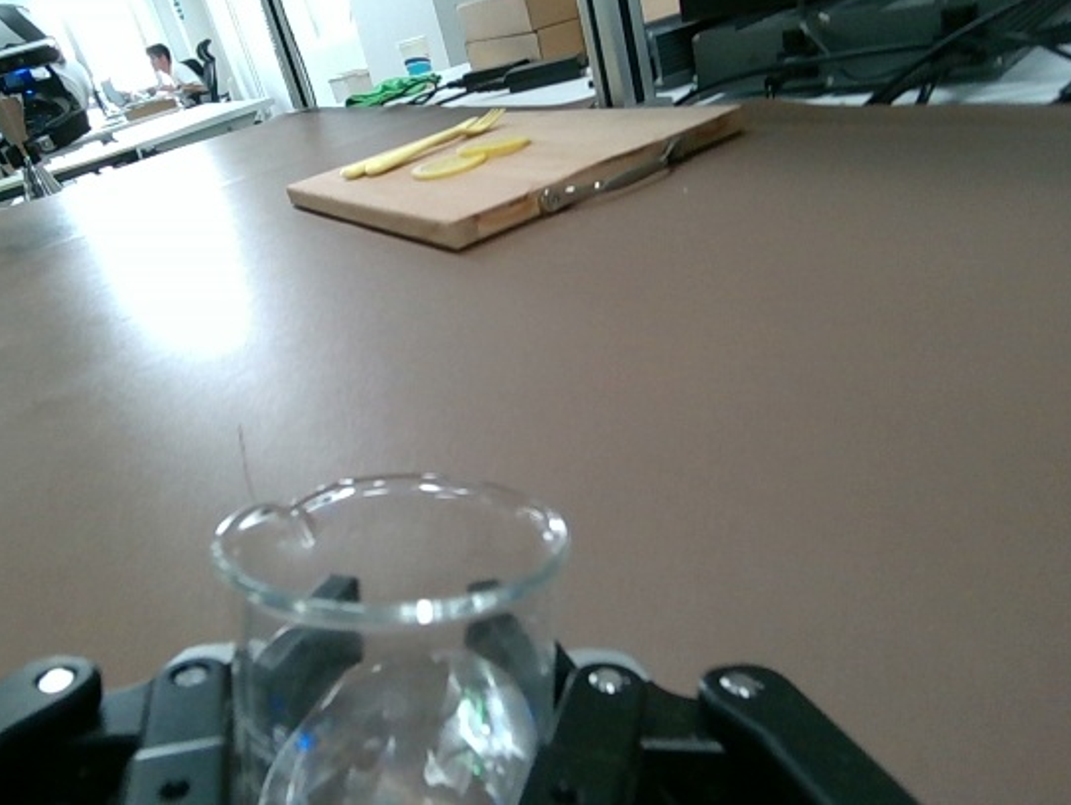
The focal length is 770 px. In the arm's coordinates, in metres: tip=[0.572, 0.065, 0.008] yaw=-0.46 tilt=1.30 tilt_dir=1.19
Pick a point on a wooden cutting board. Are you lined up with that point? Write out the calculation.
Wooden cutting board: pixel (577, 147)
Spot straight below the gripper: (421, 612)
Error right in the image ≈ 0.094 m
Error up in the image ≈ 0.419 m
Image right, in the arm's axes = (cos(yaw), sin(yaw)) = (cos(-0.46), sin(-0.46)) = (0.896, -0.444)
Image up, in the arm's axes = (-sin(yaw), cos(yaw)) = (0.444, 0.896)
Move = error right × image right + error up × image up = 0.094 × (0.896, -0.444) + 0.419 × (0.444, 0.896) = (0.270, 0.334) m
Goal = tip + move = (0.572, 0.065) + (0.270, 0.334) = (0.842, 0.399) m
Length of the move = √(0.270² + 0.334²) = 0.429 m
Lined up (within 0.02 m)? 0.429 ≥ 0.02, so no
